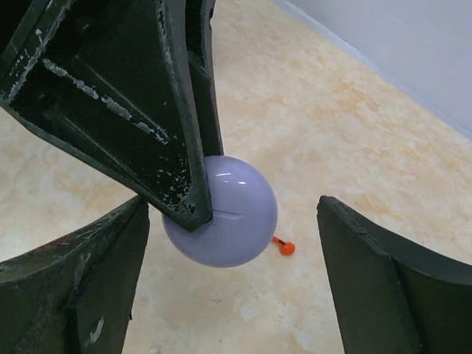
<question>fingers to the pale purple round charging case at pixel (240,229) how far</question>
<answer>1.3 centimeters</answer>
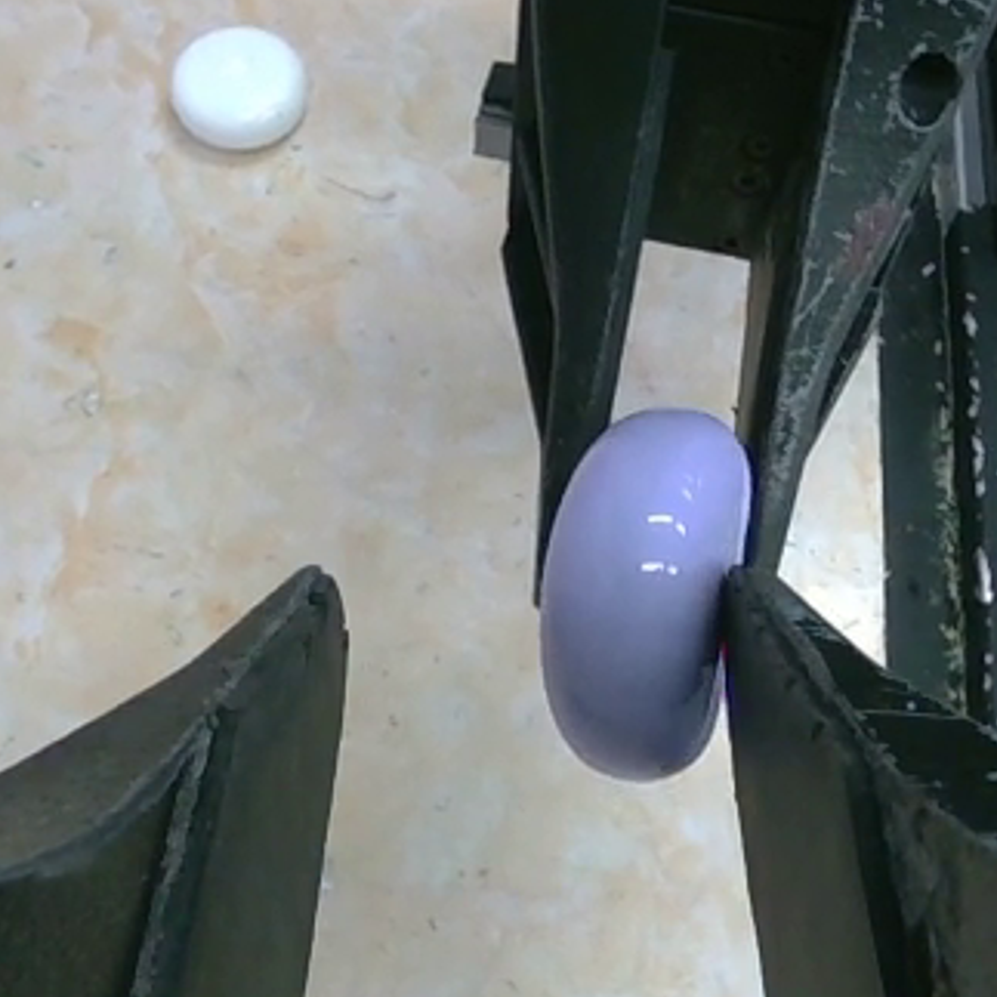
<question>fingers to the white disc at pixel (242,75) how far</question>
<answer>33.7 centimeters</answer>
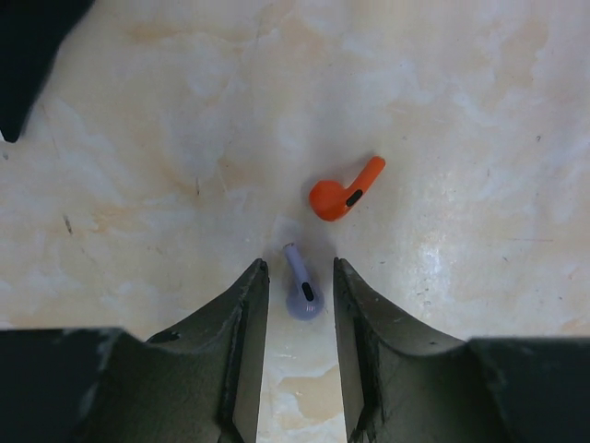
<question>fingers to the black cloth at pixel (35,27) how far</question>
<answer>12.8 centimeters</answer>
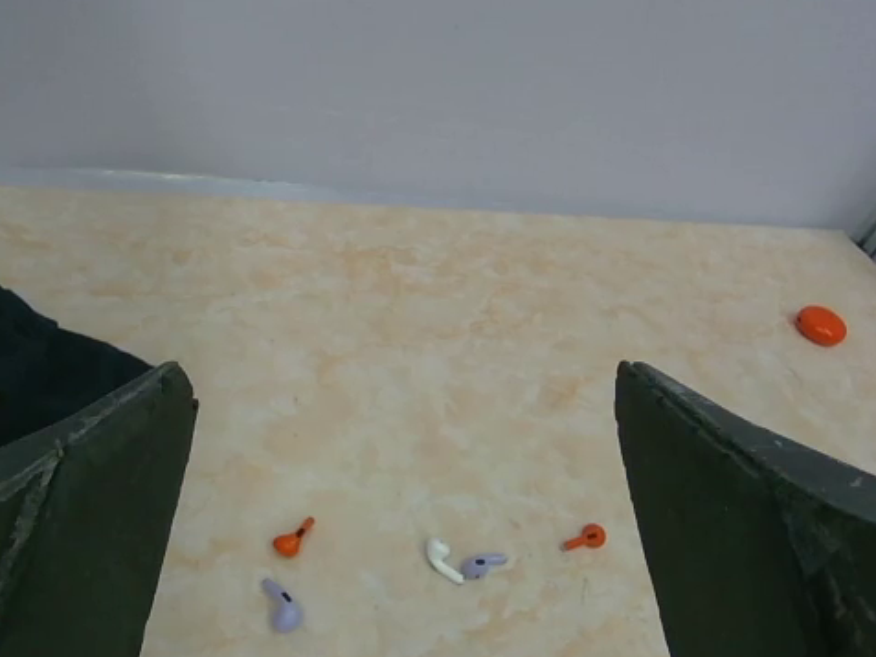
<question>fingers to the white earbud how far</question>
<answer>34.0 centimeters</answer>
